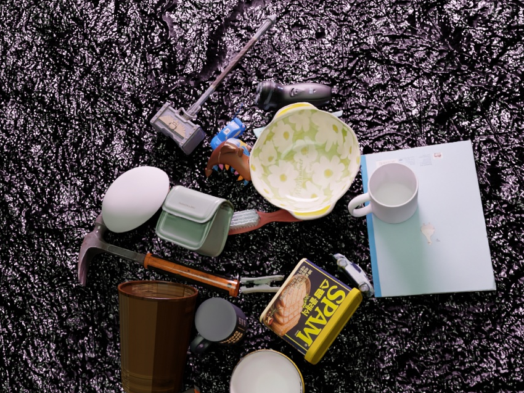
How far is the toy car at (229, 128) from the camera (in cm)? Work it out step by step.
Opposite edges: (244, 106), (210, 145)
Real size across the line of sight ≈ 9.7 cm
Size in the image = √((244 − 210)² + (145 − 106)²) = 52 px
Focal length ≈ 570 px
Depth = focal length × real size / size in the image = 570 × 9.7 / 52 = 106.3 cm
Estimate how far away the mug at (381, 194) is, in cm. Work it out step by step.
Opposite edges: (348, 204), (417, 204)
Real size across the line of sight ≈ 11.1 cm
Size in the image = 417 − 348 = 69 px
Depth = focal length × real size / size in the image = 570 × 11.1 / 69 = 91.7 cm
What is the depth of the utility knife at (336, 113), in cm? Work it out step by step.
Opposite edges: (253, 133), (343, 112)
Real size across the line of sight ≈ 17.0 cm
Size in the image = √((343 − 253)² + (133 − 112)²) = 92 px
Depth = focal length × real size / size in the image = 570 × 17.0 / 92 = 105.3 cm
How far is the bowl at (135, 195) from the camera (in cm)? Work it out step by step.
Opposite edges: (104, 223), (165, 172)
Real size across the line of sight ≈ 14.8 cm
Size in the image = √((165 − 104)² + (223 − 172)²) = 80 px
Depth = focal length × real size / size in the image = 570 × 14.8 / 80 = 105.5 cm
